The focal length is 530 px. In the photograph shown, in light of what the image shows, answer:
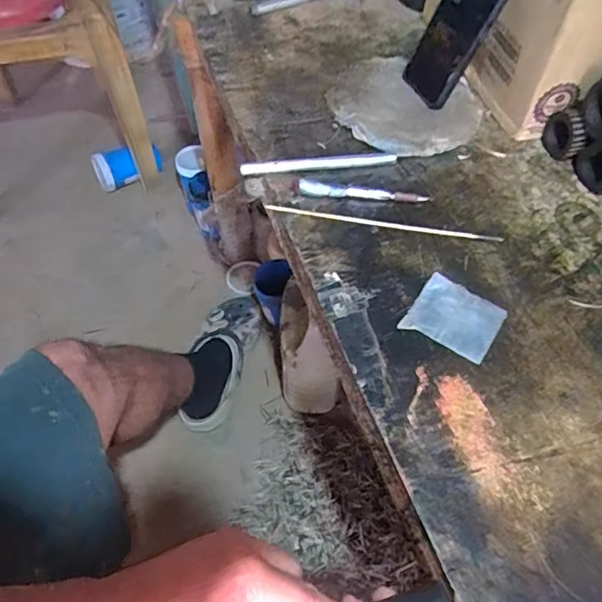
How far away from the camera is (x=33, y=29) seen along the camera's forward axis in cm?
94.8

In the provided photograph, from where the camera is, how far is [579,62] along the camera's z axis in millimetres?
514

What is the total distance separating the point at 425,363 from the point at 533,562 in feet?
0.50

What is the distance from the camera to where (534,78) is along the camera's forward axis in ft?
1.73

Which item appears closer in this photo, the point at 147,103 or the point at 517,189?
the point at 517,189

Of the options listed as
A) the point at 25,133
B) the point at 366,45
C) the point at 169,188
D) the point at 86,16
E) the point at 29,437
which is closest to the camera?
the point at 29,437

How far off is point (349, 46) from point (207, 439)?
2.145 feet

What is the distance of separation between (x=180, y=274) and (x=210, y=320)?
0.549 ft

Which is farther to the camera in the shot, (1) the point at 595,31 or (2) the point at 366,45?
(2) the point at 366,45

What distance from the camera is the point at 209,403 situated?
0.94 metres

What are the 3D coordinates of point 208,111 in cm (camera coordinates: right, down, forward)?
(-15.0, -30.8, 86.0)

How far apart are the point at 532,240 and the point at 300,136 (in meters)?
0.27

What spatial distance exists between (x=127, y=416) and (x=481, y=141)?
504mm

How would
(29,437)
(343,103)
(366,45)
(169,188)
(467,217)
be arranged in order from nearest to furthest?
1. (29,437)
2. (467,217)
3. (343,103)
4. (366,45)
5. (169,188)

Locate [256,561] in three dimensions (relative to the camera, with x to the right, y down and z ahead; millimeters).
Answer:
(-23, 138, 278)

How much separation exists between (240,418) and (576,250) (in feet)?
2.05

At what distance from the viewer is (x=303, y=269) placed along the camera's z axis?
48.2 centimetres

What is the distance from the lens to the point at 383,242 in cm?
49.5

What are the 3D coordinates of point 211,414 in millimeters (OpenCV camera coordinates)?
(-158, 200, 931)

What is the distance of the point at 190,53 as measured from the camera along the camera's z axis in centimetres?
74.9

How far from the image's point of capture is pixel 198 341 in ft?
3.15

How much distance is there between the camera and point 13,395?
46.5cm

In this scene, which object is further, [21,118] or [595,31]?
[21,118]
